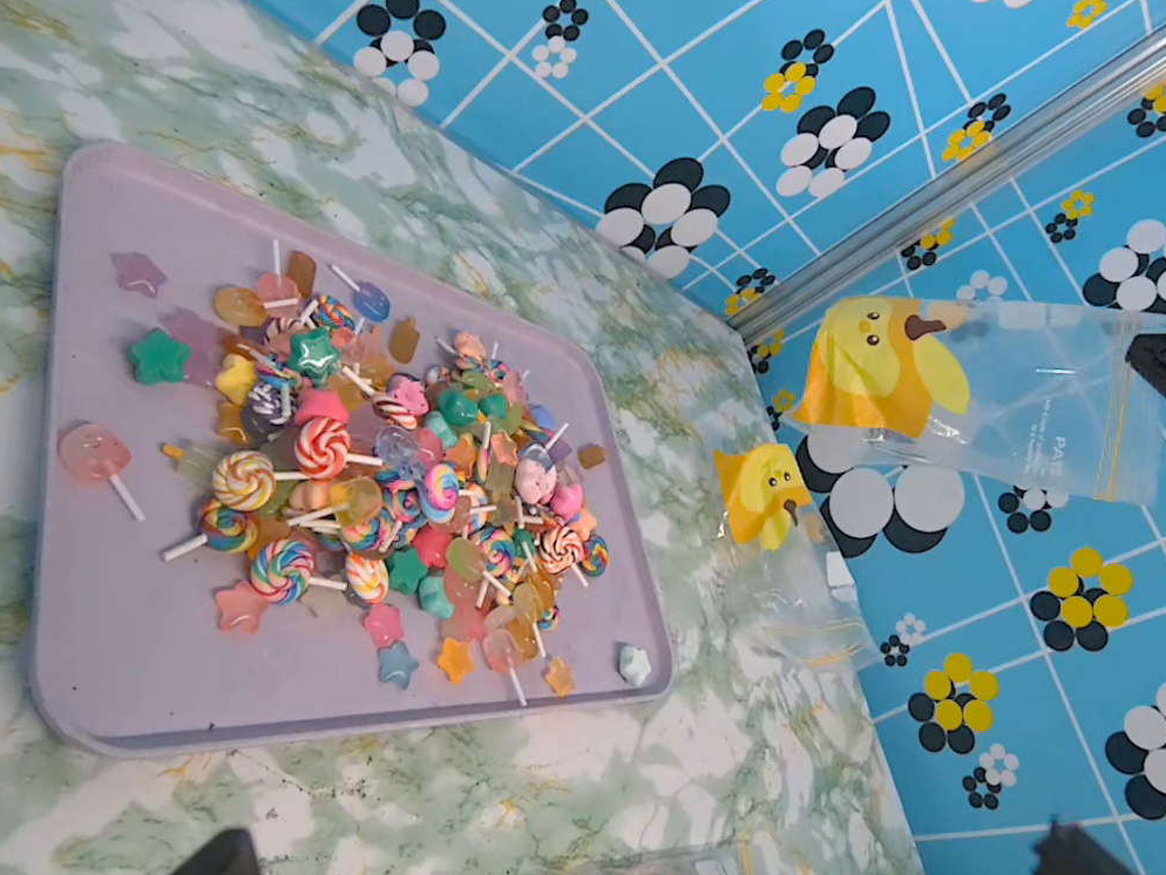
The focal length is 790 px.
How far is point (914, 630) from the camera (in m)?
0.89
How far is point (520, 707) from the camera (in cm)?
43.8
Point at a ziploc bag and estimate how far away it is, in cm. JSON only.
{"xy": [998, 389], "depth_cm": 46.7}
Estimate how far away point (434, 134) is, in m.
0.65
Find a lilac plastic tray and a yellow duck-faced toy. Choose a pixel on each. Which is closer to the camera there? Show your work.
Lilac plastic tray: pixel (146, 683), depth ≈ 29.9 cm
Yellow duck-faced toy: pixel (881, 374), depth ≈ 49.4 cm
Comparison: 29.9 < 49.4
Closer to the camera: lilac plastic tray
